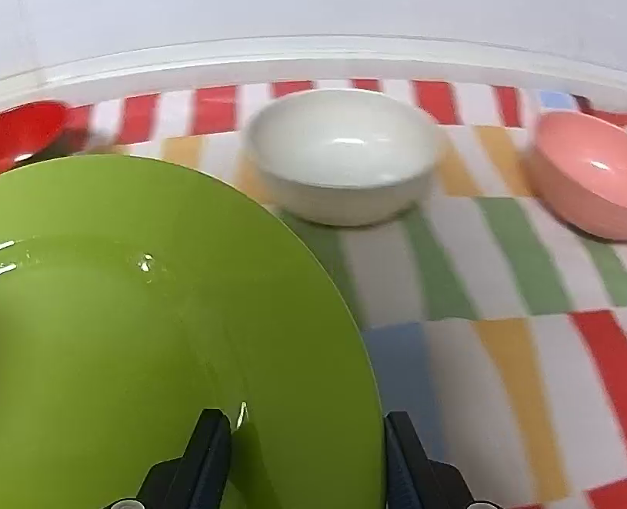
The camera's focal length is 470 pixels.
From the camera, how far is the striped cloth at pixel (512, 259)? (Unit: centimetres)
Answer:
Roughly 28.4 centimetres.
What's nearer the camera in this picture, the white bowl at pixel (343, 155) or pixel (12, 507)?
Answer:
Pixel (12, 507) is the nearer one.
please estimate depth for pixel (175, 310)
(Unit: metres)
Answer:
About 0.146 metres from the camera.
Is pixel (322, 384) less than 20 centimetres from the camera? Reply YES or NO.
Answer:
YES
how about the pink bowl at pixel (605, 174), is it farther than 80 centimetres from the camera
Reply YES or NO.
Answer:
NO
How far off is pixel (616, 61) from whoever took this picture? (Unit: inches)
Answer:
Close to 17.0 inches.
